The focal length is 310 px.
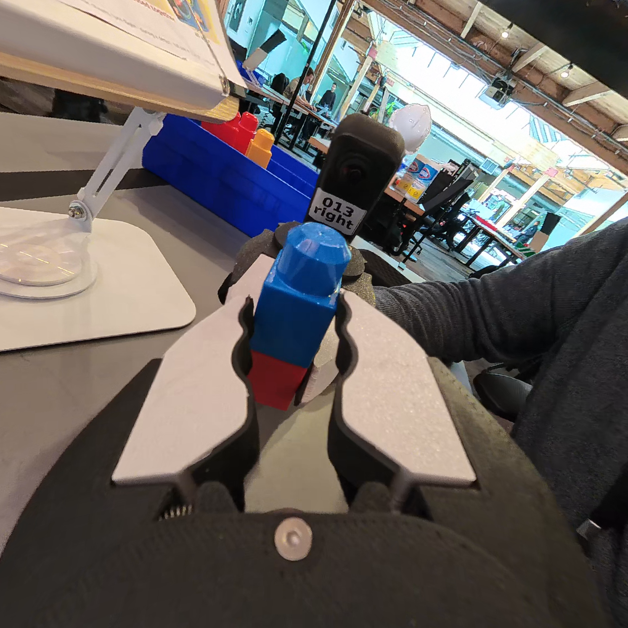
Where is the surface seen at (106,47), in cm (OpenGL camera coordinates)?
(-9.8, 12.2, -14.0)

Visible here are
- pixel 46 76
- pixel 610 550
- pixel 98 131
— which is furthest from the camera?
pixel 98 131

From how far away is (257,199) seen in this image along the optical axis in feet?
1.474

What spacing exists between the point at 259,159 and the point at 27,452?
16.97 inches

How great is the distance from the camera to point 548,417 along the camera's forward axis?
13.43 inches

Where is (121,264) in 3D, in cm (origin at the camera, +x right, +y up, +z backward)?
(-19.0, 4.7, -28.7)

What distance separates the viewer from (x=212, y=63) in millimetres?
237

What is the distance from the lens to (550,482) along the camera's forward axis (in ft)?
0.986

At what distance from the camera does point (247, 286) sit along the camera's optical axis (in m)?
0.181

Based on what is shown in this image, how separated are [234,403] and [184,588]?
0.038 meters

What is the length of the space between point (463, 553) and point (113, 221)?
0.401m

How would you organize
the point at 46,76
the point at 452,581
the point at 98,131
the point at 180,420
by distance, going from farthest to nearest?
the point at 98,131 > the point at 46,76 > the point at 180,420 > the point at 452,581

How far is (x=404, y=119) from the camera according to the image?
63.03 inches

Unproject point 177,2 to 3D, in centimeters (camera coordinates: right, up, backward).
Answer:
(-9.9, 21.9, -21.9)

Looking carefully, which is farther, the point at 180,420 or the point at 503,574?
the point at 180,420

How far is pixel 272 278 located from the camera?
0.124m

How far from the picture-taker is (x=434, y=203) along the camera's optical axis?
2149 millimetres

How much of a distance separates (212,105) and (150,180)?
0.275 metres

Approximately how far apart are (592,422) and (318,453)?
0.262 meters

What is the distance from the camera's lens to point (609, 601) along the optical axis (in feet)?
0.773

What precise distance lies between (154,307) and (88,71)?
168 mm

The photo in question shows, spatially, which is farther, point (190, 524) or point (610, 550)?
point (610, 550)
